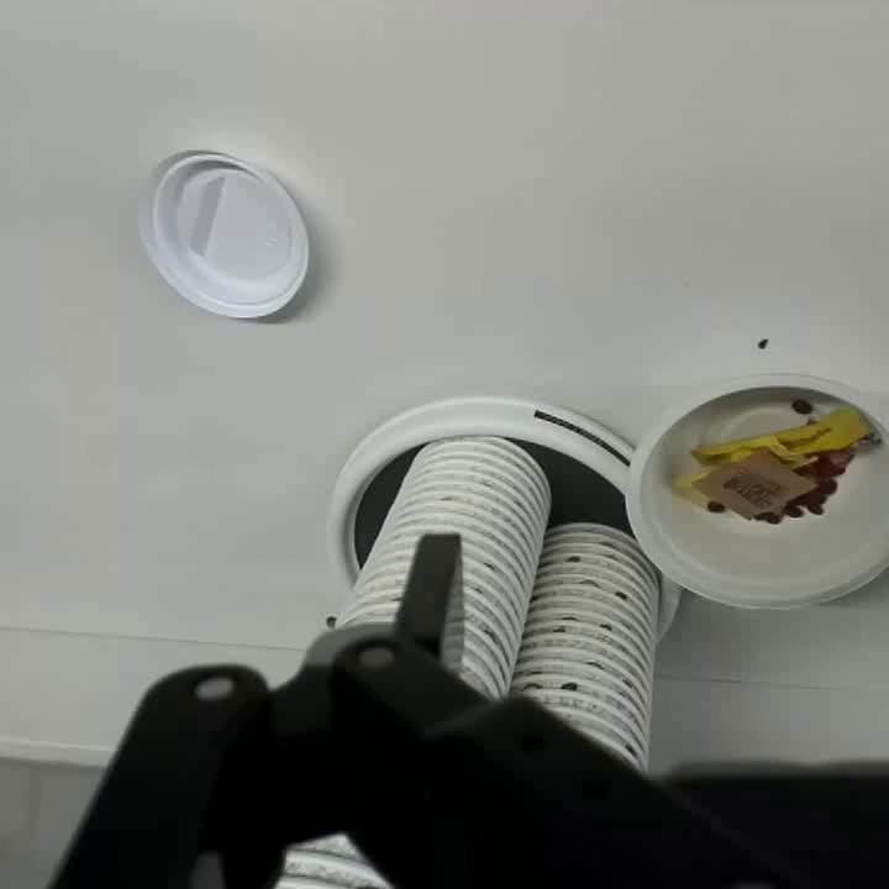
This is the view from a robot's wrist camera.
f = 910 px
Question: depth from camera for the white lid
(in cm)
Answer: around 50.8 cm

Question: In this picture, how far from the camera is the round dark-centred tray, in cm?
Answer: around 54.0 cm

Question: The white lid — how wide is it in reality, in cm?
Answer: around 9.3 cm

Question: what is distance of the square brown-tan packet to the camera
(in cm)
Answer: around 51.4 cm

